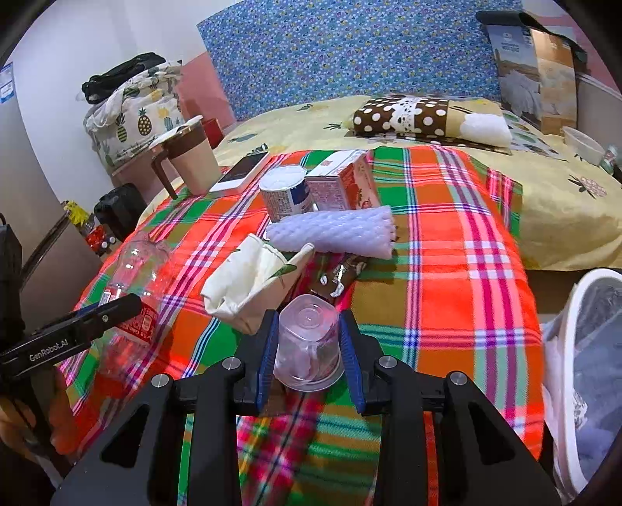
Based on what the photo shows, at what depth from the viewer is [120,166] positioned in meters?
0.882

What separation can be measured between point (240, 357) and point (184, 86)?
5.906 ft

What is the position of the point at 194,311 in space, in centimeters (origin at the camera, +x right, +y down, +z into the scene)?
(-10.6, 5.1, 20.9)

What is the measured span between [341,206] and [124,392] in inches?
10.54

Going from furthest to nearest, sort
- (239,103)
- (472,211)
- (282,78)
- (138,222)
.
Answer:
(239,103) → (282,78) → (138,222) → (472,211)

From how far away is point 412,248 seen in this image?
191 millimetres

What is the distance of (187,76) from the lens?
1.109 meters

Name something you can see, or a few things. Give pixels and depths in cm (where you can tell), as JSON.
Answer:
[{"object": "brown wrapper", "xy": [338, 278], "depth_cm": 18.3}, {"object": "carton", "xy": [345, 186], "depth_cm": 18.2}, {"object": "clear plastic cup", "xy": [309, 338]}, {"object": "tin", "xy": [283, 194], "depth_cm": 21.0}, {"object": "crumpled paper bag", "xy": [252, 280]}, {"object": "white bin", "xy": [583, 350]}]

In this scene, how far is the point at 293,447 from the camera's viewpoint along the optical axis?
11.0 centimetres

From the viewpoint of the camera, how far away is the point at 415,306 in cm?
15.6

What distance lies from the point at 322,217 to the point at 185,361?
6.57 inches

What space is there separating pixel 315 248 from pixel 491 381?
0.533 feet

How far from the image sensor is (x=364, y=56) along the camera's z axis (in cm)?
88.6

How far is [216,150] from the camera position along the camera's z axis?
3.276 ft

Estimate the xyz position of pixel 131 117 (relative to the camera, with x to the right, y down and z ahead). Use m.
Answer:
(-0.767, -0.625, 0.715)

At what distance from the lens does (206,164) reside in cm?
39.1

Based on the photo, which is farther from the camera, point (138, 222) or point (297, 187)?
point (138, 222)

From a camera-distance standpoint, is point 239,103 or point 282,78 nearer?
point 282,78
